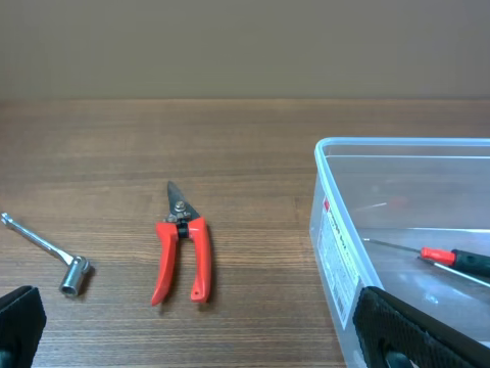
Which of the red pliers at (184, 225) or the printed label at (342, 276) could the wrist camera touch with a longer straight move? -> The red pliers
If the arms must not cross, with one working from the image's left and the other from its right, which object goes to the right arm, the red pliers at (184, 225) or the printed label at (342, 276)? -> The printed label
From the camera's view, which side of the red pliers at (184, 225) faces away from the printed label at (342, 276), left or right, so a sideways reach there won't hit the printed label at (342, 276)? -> Left
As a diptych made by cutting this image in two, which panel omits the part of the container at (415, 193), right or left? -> Left
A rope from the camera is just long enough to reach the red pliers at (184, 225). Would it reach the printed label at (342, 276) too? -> Yes
